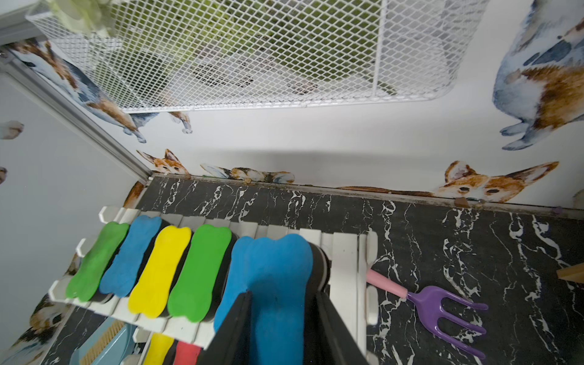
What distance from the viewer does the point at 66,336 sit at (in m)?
0.457

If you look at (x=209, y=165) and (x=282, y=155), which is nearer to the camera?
(x=282, y=155)

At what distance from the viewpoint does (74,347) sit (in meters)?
0.441

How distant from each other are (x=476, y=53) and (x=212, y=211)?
593mm

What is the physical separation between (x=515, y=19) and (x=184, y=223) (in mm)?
421

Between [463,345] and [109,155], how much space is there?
3.054 feet

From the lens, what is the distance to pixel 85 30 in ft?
0.523

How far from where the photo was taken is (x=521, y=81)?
0.921 feet

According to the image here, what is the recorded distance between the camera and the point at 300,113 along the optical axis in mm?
391

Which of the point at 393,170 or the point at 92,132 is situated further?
the point at 92,132

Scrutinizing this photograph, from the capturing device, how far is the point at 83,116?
52.3 centimetres

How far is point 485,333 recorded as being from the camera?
12.81 inches

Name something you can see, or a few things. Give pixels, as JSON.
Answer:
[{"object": "blue eraser", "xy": [275, 263]}]

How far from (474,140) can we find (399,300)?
0.956 feet

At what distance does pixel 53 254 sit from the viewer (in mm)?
498

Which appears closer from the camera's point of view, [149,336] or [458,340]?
[149,336]

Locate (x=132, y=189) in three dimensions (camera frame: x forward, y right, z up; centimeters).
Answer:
(68.6, -55.1, -2.1)

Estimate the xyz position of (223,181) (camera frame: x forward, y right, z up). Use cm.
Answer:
(62.8, -21.4, 0.3)
